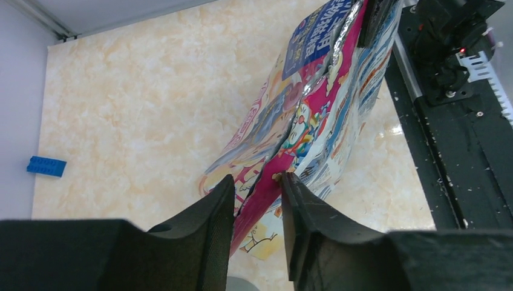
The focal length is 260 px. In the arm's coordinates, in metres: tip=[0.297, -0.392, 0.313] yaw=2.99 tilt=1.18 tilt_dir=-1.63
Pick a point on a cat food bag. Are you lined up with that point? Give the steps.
Cat food bag: pixel (294, 136)
Where the gripper would land, going straight down: (260, 179)
Gap right in the picture ≈ 0.020 m
Gap up in the picture ≈ 0.021 m
Picture right, in the arm's axes = (cos(yaw), sin(yaw)) = (cos(2.99), sin(2.99)) = (-0.989, 0.151)
Picture up, in the arm's axes = (-sin(yaw), cos(yaw)) = (-0.151, -0.989)
Move = gap right * picture right + gap up * picture up = 0.020 * (-0.989, 0.151) + 0.021 * (-0.151, -0.989) = (-0.023, -0.018) m
New position = tip + move = (0.297, -0.392) + (-0.023, -0.018) = (0.274, -0.410) m
Distance to move = sqrt((-0.023)^2 + (-0.018)^2) = 0.029 m
Lined up (within 0.02 m)? 0.029 >= 0.02, so no
